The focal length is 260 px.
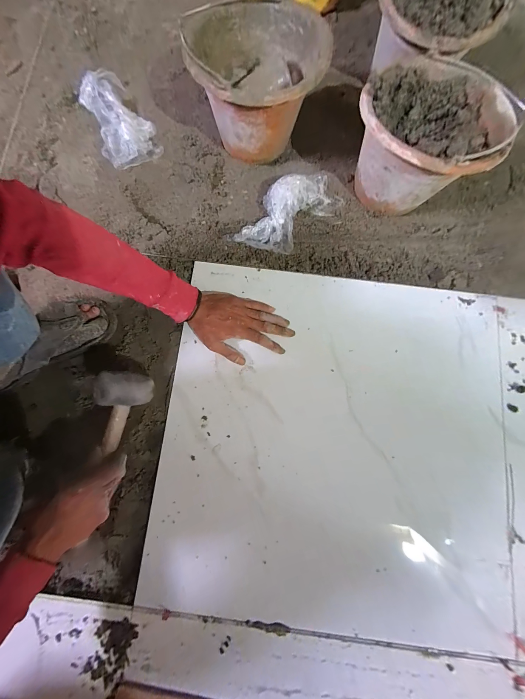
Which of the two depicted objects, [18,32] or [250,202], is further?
[18,32]

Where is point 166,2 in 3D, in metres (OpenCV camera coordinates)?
(-0.262, -0.933, 0.676)

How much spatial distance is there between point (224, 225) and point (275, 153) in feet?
0.648

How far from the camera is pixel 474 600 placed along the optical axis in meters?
0.443

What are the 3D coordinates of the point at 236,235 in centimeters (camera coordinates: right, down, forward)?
(-5.8, -24.2, 54.2)

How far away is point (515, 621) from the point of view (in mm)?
434

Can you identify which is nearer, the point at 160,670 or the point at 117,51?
the point at 160,670

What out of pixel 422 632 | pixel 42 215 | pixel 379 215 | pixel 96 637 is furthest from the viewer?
pixel 379 215

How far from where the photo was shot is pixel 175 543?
413 millimetres

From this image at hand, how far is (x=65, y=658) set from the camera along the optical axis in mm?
370

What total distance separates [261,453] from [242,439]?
0.129 ft

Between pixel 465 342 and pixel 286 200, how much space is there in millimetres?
448

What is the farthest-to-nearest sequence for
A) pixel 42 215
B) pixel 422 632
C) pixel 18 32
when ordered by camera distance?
1. pixel 18 32
2. pixel 422 632
3. pixel 42 215

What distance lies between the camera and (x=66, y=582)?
1.326ft

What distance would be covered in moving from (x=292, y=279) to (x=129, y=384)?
353 millimetres

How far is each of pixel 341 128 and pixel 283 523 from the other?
3.021 feet

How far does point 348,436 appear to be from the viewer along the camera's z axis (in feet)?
1.523

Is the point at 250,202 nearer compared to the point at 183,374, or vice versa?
the point at 183,374

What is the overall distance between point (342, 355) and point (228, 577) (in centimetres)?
41.6

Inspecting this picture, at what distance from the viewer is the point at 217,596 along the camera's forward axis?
400mm

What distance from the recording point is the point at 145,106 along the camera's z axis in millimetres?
622

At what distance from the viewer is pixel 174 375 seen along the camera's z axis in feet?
1.533

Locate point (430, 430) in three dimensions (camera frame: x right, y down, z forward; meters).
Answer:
(0.293, 0.144, 0.467)
